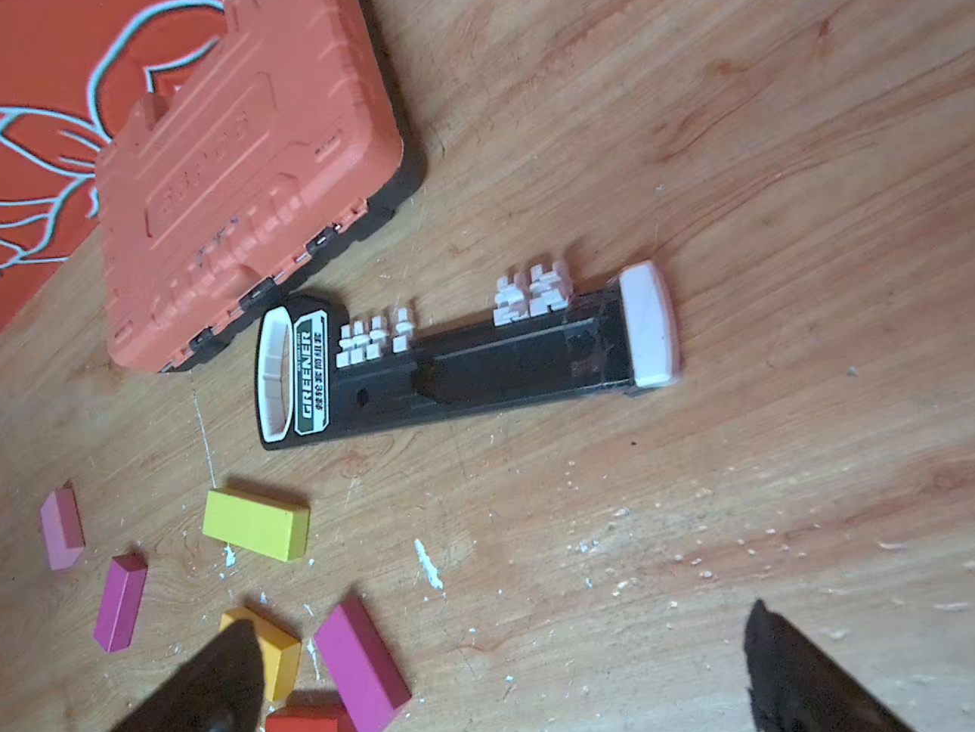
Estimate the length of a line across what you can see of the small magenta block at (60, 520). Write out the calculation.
Real size ≈ 6.7 cm
Edge pixels: (55, 490), (69, 566)
Size in pixels = sqrt((69 - 55)^2 + (566 - 490)^2) = 77 px
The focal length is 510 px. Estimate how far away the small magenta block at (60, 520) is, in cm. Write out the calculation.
Depth = focal length * real size / size in pixels = 510 * 6.7 / 77 = 44.4 cm
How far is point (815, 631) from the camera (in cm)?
19.0
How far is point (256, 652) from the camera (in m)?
0.094
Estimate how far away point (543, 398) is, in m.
0.244
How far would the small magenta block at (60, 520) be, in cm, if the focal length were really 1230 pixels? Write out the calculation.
Depth = focal length * real size / size in pixels = 1230 * 6.7 / 77 = 107.0 cm
